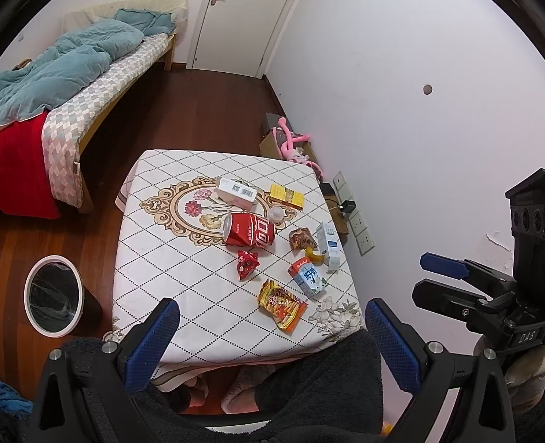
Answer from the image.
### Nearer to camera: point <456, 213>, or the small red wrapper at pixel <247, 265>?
The nearer to the camera, of point <456, 213> and the small red wrapper at pixel <247, 265>, is the small red wrapper at pixel <247, 265>.

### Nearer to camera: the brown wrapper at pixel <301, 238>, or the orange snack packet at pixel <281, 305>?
The nearer to the camera, of the brown wrapper at pixel <301, 238> and the orange snack packet at pixel <281, 305>, is the orange snack packet.

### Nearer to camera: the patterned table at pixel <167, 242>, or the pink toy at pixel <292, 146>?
The nearer to the camera, of the patterned table at pixel <167, 242> and the pink toy at pixel <292, 146>, is the patterned table.

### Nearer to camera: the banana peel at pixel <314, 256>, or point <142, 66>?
The nearer to the camera, of the banana peel at pixel <314, 256> and point <142, 66>, is the banana peel at pixel <314, 256>.

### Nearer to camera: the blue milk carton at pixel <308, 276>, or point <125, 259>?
The nearer to the camera, of the blue milk carton at pixel <308, 276> and point <125, 259>, is point <125, 259>.

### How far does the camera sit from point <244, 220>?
Relative to the camera, point <244, 220> sits at a depth of 0.486m.

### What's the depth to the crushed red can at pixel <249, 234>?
The crushed red can at pixel <249, 234> sits 0.481m from the camera.

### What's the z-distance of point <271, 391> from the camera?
By my estimate, point <271, 391> is 0.489m from the camera.

